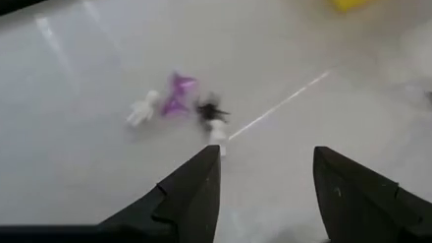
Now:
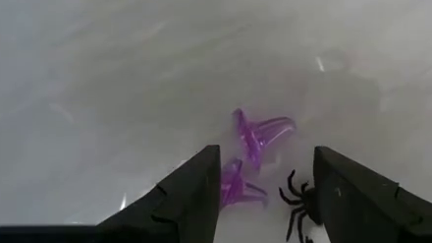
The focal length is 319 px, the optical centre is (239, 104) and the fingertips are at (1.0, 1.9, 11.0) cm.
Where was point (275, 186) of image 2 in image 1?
[191, 106]
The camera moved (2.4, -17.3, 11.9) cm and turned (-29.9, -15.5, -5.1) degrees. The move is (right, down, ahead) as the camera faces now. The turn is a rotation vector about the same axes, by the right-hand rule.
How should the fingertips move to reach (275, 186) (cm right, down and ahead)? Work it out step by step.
In image 1: (191, 106)
Lens distortion: small
With the camera's turn undone = (191, 106) rotated by (29.9, 15.5, 5.1) degrees = (288, -78)
Parallax in y = -78 - 186 = -264 px
Pixels from centre = -78 - 104 = -182 px
Depth = (focal length * move down - pixels from centre * move ahead) / parallax = (319 * (-17.3) - (-182) * 11.9) / (-264) = (-5518.7 - (-2165.8)) / (-264) = -3352.9 / (-264) = 12.7 cm
Right of the camera = (x - centre x) * depth / focal length = (275 - 239) * 12.7 / 319 = 1.4 cm
Down from the camera = (y - centre y) * depth / focal length = (186 - 104) * 12.7 / 319 = 3.3 cm
From the fingertips = (right, down, depth) - fingertips = (1.4, 3.3, 12.7) - (1.0, 1.9, 11.0) = (0.4, 1.4, 1.7) cm
Between the fingers? no
